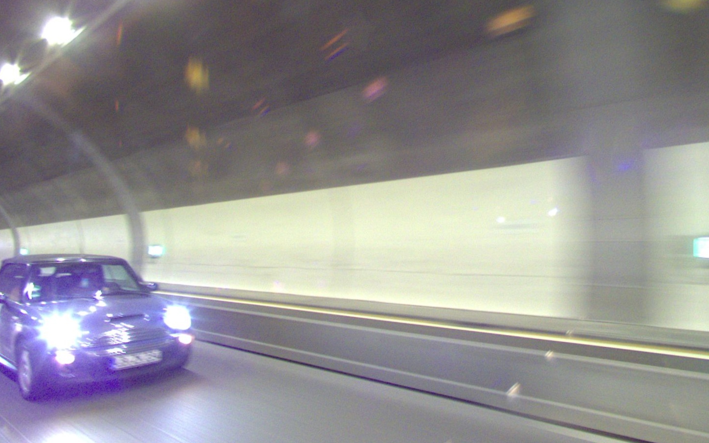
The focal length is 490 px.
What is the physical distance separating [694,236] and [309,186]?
9.23 metres

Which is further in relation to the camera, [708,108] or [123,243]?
[123,243]

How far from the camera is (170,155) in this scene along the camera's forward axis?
1771 centimetres

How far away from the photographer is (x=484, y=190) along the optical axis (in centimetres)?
1027

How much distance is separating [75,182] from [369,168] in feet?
60.7

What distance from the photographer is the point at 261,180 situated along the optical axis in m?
15.2

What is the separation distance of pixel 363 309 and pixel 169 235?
12507mm

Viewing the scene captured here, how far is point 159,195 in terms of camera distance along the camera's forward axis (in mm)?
19885

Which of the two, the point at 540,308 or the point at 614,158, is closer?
the point at 614,158

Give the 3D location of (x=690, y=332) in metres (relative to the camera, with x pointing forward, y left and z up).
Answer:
(7.11, -5.06, -1.62)

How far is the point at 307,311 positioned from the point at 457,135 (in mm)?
4961

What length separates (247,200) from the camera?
52.9 ft

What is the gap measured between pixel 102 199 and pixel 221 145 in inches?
443

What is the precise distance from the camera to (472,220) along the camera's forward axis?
10569mm

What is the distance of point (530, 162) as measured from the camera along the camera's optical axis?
946 cm

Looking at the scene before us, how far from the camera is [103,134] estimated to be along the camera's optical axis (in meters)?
19.2

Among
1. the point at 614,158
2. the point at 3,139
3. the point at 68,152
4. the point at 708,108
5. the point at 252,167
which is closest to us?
the point at 708,108

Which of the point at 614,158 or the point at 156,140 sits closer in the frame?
the point at 614,158

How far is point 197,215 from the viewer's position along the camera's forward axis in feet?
60.6

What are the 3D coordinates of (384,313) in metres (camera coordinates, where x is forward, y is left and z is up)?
(10.08, -0.63, -1.86)

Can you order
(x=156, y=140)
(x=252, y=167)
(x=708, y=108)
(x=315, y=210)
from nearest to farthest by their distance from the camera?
1. (x=708, y=108)
2. (x=315, y=210)
3. (x=252, y=167)
4. (x=156, y=140)

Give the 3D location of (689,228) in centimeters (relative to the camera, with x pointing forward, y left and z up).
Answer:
(780, -550, -12)

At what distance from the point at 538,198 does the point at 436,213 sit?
2435mm
